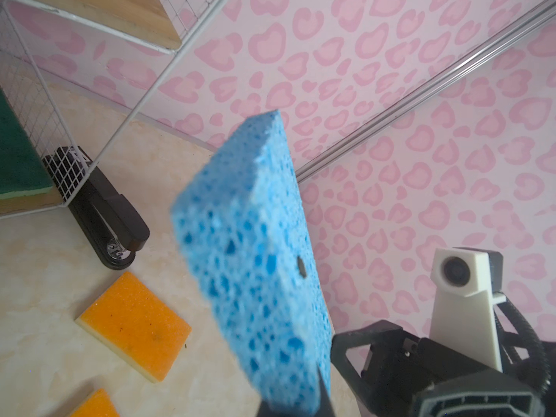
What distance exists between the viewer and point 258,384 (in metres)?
0.06

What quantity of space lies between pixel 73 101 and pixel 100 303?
288mm

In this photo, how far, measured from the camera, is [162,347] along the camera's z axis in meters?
0.33

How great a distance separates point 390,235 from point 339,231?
155 millimetres

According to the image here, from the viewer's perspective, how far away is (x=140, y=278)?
0.36 m

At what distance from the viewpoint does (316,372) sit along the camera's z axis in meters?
0.06

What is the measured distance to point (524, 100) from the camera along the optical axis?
0.56 m

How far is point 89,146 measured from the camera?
1.273 feet

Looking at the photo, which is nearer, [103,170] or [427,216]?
[103,170]

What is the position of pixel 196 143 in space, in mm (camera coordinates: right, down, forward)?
(-186, -139, 603)

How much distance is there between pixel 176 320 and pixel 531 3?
3.019ft

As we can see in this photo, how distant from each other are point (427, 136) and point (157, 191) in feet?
2.21

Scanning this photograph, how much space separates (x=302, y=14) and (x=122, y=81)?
326 millimetres

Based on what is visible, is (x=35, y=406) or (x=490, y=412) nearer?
(x=490, y=412)

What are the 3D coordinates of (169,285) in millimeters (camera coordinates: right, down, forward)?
(-161, 109, 390)

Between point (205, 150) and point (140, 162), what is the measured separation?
167 mm

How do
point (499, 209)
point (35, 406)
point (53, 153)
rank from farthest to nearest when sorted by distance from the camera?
point (499, 209)
point (53, 153)
point (35, 406)

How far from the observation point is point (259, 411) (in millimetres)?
64

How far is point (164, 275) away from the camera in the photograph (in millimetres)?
390

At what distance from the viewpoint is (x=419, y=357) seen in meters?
0.19

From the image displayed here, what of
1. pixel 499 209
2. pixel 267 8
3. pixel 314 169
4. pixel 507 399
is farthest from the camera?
pixel 314 169

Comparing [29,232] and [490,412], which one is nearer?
[490,412]

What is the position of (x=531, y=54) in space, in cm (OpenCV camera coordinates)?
(59.2, -33.6, 56.3)
